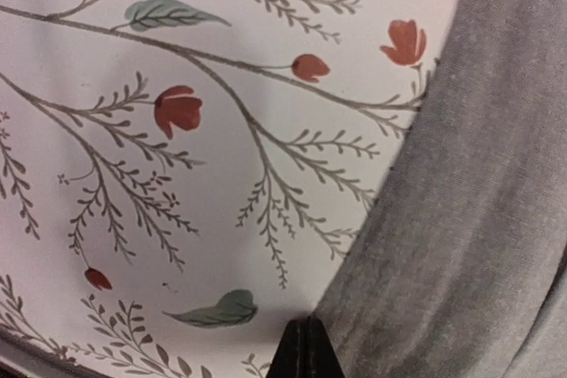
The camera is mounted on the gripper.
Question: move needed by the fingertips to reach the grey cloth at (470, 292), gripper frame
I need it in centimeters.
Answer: 5.5 centimeters right / 0.9 centimeters up / 0.4 centimeters forward.

